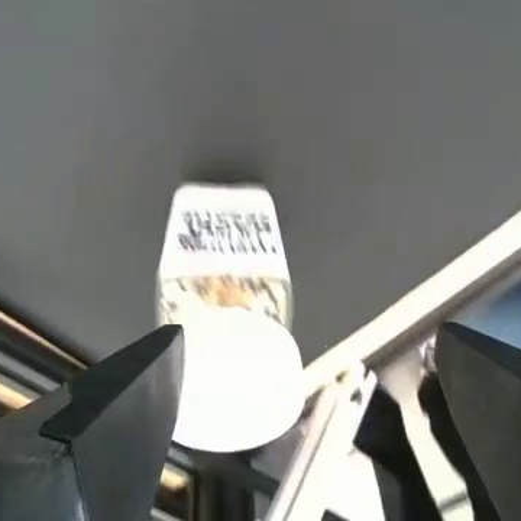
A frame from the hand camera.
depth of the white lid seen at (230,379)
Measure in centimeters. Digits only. 13
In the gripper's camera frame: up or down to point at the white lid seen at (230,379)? down
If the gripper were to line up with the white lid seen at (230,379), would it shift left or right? left
